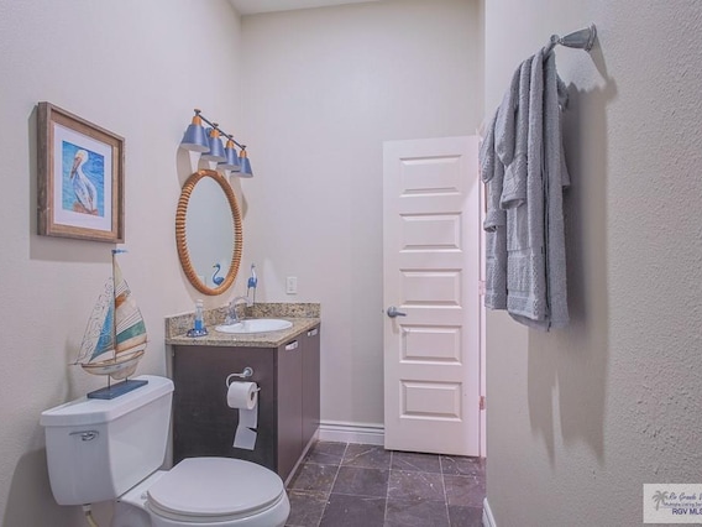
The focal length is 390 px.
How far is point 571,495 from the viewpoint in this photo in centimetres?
89

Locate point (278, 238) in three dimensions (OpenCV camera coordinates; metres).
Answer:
(-0.52, -0.18, 2.75)

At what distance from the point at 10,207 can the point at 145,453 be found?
908 millimetres

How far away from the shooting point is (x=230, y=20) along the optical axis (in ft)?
8.63

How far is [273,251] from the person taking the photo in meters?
2.75

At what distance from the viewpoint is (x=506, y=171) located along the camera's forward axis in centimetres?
101

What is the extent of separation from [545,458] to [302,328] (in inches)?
56.3

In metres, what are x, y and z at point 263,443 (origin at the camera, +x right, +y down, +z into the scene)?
(-0.41, 0.85, 1.81)

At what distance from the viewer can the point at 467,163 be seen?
2.40 metres

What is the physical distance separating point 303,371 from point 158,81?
5.60 feet

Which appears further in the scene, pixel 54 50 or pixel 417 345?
pixel 417 345

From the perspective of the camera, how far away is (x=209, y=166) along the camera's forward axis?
7.52ft

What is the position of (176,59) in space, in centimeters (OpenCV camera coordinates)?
(-91, -106, 199)

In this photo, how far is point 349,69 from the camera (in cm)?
269

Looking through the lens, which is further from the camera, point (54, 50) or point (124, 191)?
point (124, 191)

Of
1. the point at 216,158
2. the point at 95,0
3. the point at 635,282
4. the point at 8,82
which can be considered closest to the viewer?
the point at 635,282

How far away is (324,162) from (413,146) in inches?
25.2

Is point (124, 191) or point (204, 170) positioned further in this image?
point (204, 170)

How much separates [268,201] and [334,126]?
0.70 m

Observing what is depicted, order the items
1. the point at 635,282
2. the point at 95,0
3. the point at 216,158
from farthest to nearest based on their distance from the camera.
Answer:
the point at 216,158 → the point at 95,0 → the point at 635,282

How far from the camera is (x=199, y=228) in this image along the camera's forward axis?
7.16ft

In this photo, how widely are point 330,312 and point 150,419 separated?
145 cm

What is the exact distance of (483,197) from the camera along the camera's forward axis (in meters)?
2.38
